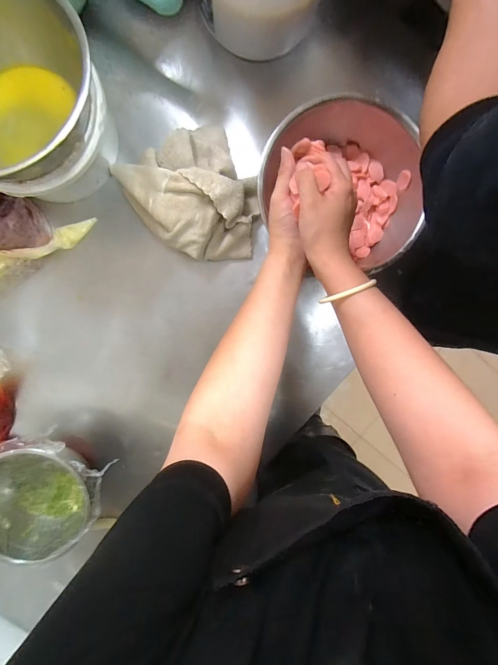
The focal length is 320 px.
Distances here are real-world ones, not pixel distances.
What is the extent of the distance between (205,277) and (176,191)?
0.439ft

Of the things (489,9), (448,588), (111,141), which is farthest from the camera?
(111,141)

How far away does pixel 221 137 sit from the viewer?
48.1 cm

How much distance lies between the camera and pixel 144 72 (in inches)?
19.00

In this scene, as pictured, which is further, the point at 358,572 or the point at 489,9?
the point at 489,9

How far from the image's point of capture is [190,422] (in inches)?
11.17

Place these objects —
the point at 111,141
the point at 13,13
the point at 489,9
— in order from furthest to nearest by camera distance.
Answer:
the point at 111,141 > the point at 13,13 > the point at 489,9

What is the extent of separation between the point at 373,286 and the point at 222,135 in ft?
1.129

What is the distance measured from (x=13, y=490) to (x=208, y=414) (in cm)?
44.5

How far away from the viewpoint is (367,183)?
0.468m

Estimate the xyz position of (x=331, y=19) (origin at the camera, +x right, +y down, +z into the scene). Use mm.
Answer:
(125, -473, 477)

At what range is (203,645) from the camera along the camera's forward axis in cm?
15.0

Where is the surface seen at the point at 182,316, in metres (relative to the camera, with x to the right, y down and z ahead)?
(-0.110, -0.026, 0.521)

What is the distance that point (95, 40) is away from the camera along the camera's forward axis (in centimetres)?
48.0

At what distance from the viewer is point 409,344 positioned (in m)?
0.283

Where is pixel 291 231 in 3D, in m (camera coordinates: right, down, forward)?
(0.048, -0.114, 0.356)

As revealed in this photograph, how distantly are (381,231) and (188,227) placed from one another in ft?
0.935

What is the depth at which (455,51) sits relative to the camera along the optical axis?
0.254 meters

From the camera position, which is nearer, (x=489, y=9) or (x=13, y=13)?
(x=489, y=9)

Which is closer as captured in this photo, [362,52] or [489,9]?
[489,9]

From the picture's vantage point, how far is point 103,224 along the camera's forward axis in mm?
506

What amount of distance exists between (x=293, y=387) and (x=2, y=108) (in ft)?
1.892

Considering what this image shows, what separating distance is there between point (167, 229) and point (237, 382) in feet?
0.886
